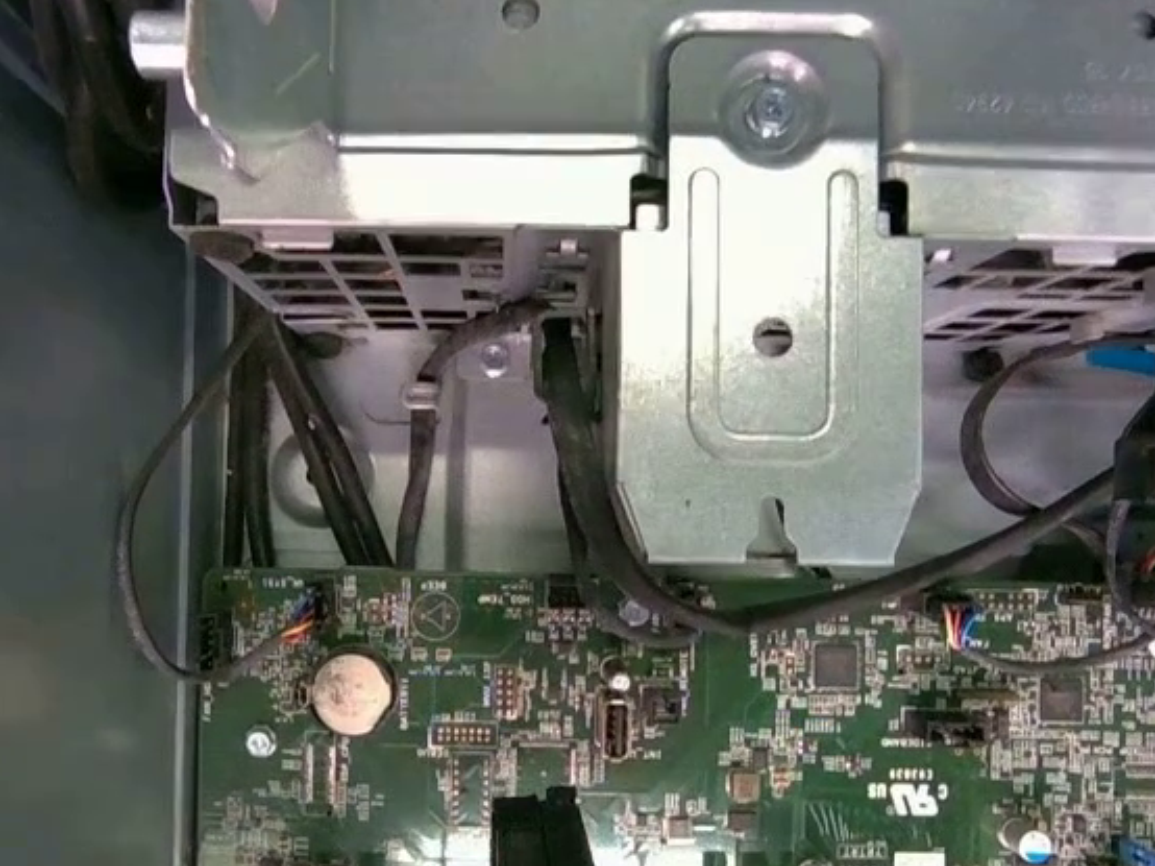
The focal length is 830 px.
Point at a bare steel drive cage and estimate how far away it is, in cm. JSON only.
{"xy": [768, 295], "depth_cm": 12.9}
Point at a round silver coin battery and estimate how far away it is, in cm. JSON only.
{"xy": [347, 693], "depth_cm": 20.5}
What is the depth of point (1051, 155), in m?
0.130
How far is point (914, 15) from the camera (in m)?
0.130
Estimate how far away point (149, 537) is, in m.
0.186
